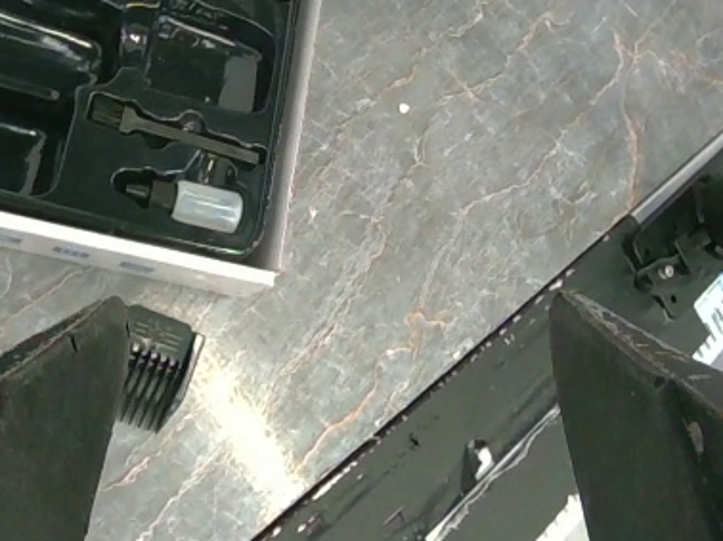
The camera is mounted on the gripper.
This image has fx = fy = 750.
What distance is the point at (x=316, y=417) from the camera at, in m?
Roughly 0.415 m.
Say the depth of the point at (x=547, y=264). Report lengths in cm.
Roughly 51.4 cm.
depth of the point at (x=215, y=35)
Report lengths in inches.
Roughly 14.4 in.
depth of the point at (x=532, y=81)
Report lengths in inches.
Roughly 21.0 in.
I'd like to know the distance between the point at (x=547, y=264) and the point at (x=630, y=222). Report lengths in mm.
Roughly 92 mm.
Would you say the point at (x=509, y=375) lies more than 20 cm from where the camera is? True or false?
True.
